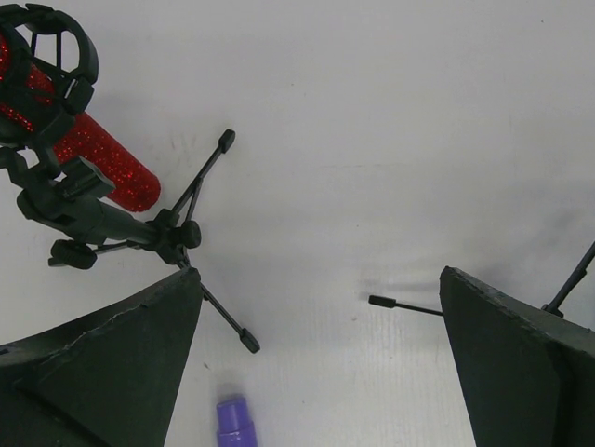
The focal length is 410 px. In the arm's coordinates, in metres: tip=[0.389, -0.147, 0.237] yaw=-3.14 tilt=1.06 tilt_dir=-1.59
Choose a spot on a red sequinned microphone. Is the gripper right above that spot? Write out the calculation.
Red sequinned microphone: at (24, 98)
Where the gripper would land: (317, 292)
Error right in the image: about -0.146 m
Error up in the image: about 0.087 m
Image right, in the arm's axes = (cos(yaw), sin(yaw)) = (cos(-3.14), sin(-3.14)) = (-1.000, -0.002)
Image up, in the arm's axes = (-sin(yaw), cos(yaw)) = (0.002, -1.000)
Move = error right * image right + error up * image up = -0.146 * (-1.000, -0.002) + 0.087 * (0.002, -1.000) = (0.146, -0.087) m
New position = tip + move = (0.389, -0.147) + (0.146, -0.087) = (0.535, -0.234) m
Distance to move = sqrt(0.146^2 + (-0.087)^2) = 0.170 m
Lined up (within 0.02 m)? 0.170 >= 0.02, so no
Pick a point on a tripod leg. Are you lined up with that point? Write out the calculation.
Tripod leg: at (248, 340)
Where the gripper would land: (317, 292)
Error right in the image: about -0.058 m
Error up in the image: about -0.041 m
Image right, in the arm's axes = (cos(yaw), sin(yaw)) = (cos(-3.14), sin(-3.14)) = (-1.000, -0.002)
Image up, in the arm's axes = (-sin(yaw), cos(yaw)) = (0.002, -1.000)
Move = error right * image right + error up * image up = -0.058 * (-1.000, -0.002) + (-0.041) * (0.002, -1.000) = (0.058, 0.041) m
New position = tip + move = (0.389, -0.147) + (0.058, 0.041) = (0.447, -0.106) m
Distance to move = sqrt(0.058^2 + 0.041^2) = 0.071 m
Lined up (within 0.02 m)? 0.071 >= 0.02, so no
